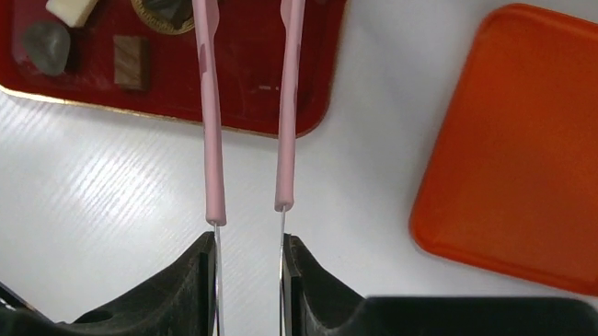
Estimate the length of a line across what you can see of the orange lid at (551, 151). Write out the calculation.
True span ≈ 19.4 cm
Edges: (517, 276), (588, 22)
Span in pixels = √((588 − 517)² + (276 − 22)²) = 264 px
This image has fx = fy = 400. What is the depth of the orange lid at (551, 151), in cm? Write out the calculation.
Depth = focal length × true span ÷ span in pixels = 400 × 19.4 ÷ 264 = 29.4 cm
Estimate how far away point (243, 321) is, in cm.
32.7
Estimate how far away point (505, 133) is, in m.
0.297
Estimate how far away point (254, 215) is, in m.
0.308
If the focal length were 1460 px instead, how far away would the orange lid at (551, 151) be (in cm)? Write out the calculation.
Depth = focal length × true span ÷ span in pixels = 1460 × 19.4 ÷ 264 = 107.3 cm
